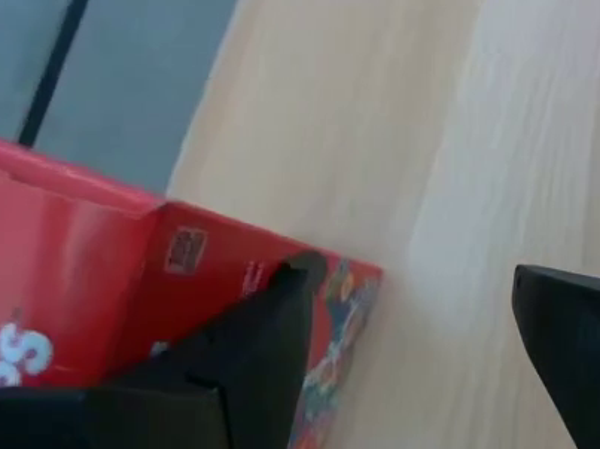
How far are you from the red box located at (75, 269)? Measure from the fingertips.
The gap between the jaw tips and the red box is about 6.7 cm.
